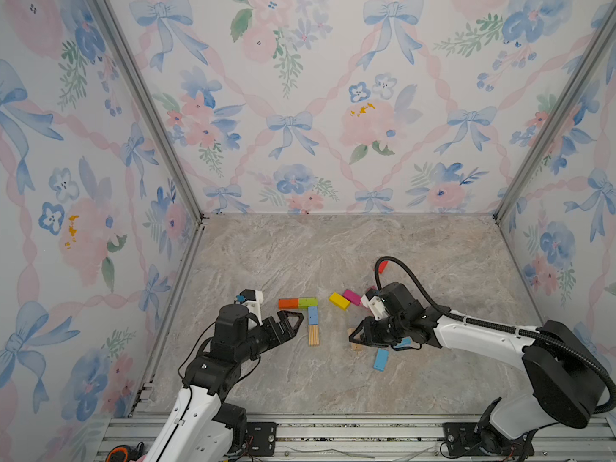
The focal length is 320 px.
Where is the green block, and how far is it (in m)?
(303, 302), 0.982 m
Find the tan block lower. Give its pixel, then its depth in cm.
(313, 330), 92.3 cm
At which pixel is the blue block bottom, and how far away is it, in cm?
(383, 356), 88.4 cm
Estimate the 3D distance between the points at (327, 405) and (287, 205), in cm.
73.6
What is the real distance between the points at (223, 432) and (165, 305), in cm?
56.1
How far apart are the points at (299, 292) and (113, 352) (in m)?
0.511
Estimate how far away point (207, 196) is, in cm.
120.6
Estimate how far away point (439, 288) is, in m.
1.036
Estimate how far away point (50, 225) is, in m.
0.595
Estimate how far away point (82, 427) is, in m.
0.698
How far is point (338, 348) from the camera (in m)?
0.907
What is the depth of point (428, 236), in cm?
117.4
